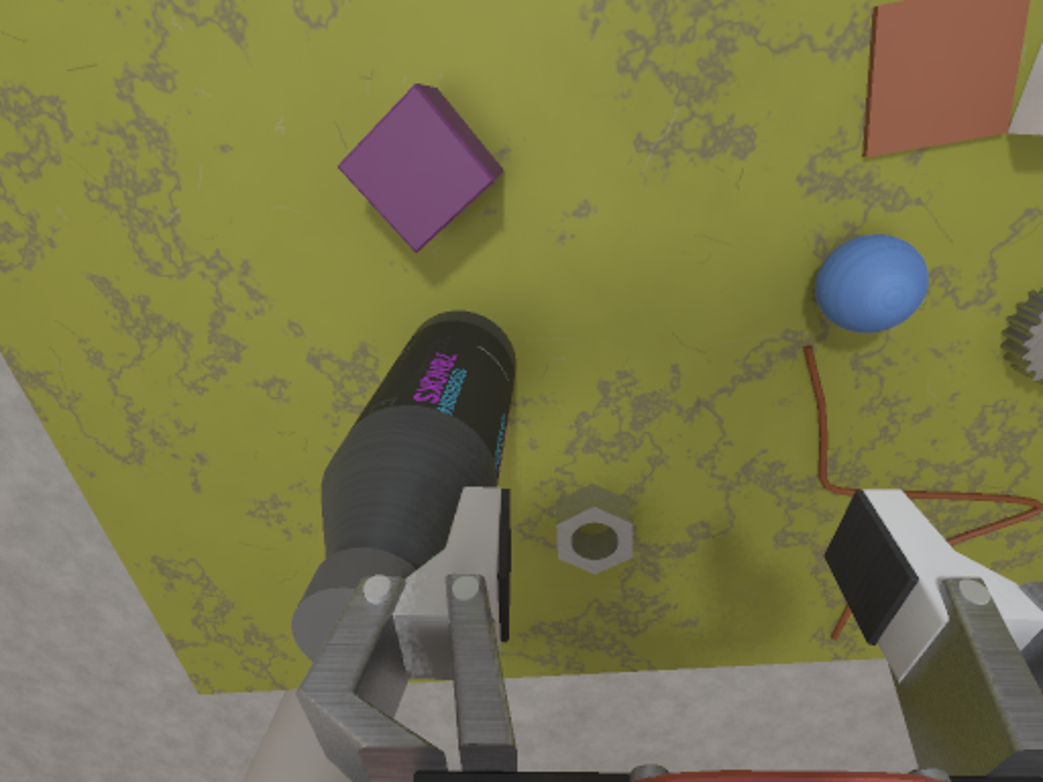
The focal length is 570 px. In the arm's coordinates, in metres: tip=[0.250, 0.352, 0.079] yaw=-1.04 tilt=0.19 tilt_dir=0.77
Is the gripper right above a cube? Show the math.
Cube: pixel (420, 165)
Where the gripper would land: (613, 310)
Error right in the picture ≈ -0.075 m
Error up in the picture ≈ 0.065 m
Picture right, in the arm's axes = (cos(yaw), sin(yaw)) = (cos(-1.04), sin(-1.04)) = (0.506, -0.862)
Picture up, in the arm's axes = (-sin(yaw), cos(yaw)) = (0.862, 0.506)
Move = error right * picture right + error up * picture up = -0.075 * (0.506, -0.862) + 0.065 * (0.862, 0.506) = (0.018, 0.098) m
Target = tip + move = (0.250, 0.352) + (0.018, 0.098) = (0.268, 0.450) m
Distance to move = sqrt(0.018^2 + 0.098^2) = 0.100 m
Lined up (within 0.02 m)? 0.100 >= 0.02, so no
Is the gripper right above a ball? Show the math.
Ball: pixel (870, 284)
Where the gripper would land: (613, 310)
Error right in the picture ≈ 0.091 m
Error up in the picture ≈ 0.024 m
Picture right, in the arm's axes = (cos(yaw), sin(yaw)) = (cos(-1.04), sin(-1.04)) = (0.506, -0.862)
Picture up, in the arm's axes = (-sin(yaw), cos(yaw)) = (0.862, 0.506)
Move = error right * picture right + error up * picture up = 0.091 * (0.506, -0.862) + 0.024 * (0.862, 0.506) = (0.067, -0.066) m
Target = tip + move = (0.250, 0.352) + (0.067, -0.066) = (0.317, 0.286) m
Distance to move = sqrt(0.067^2 + (-0.066)^2) = 0.094 m
Lined up (within 0.02 m)? 0.094 >= 0.02, so no
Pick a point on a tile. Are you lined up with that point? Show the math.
Tile: pixel (942, 72)
Where the gripper would land: (613, 310)
Error right in the picture ≈ 0.114 m
Error up in the picture ≈ 0.095 m
Picture right, in the arm's axes = (cos(yaw), sin(yaw)) = (cos(-1.04), sin(-1.04)) = (0.506, -0.862)
Picture up, in the arm's axes = (-sin(yaw), cos(yaw)) = (0.862, 0.506)
Move = error right * picture right + error up * picture up = 0.114 * (0.506, -0.862) + 0.095 * (0.862, 0.506) = (0.140, -0.050) m
Target = tip + move = (0.250, 0.352) + (0.140, -0.050) = (0.390, 0.302) m
Distance to move = sqrt(0.140^2 + (-0.050)^2) = 0.149 m
Lined up (within 0.02 m)? 0.149 >= 0.02, so no
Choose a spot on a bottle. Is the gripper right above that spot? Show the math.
Bottle: pixel (410, 463)
Where the gripper would land: (613, 310)
Error right in the picture ≈ -0.066 m
Error up in the picture ≈ -0.005 m
Picture right, in the arm's axes = (cos(yaw), sin(yaw)) = (cos(-1.04), sin(-1.04)) = (0.506, -0.862)
Picture up, in the arm's axes = (-sin(yaw), cos(yaw)) = (0.862, 0.506)
Move = error right * picture right + error up * picture up = -0.066 * (0.506, -0.862) + (-0.005) * (0.862, 0.506) = (-0.038, 0.054) m
Target = tip + move = (0.250, 0.352) + (-0.038, 0.054) = (0.212, 0.406) m
Distance to move = sqrt((-0.038)^2 + 0.054^2) = 0.066 m
Lined up (within 0.02 m)? 0.066 >= 0.02, so no
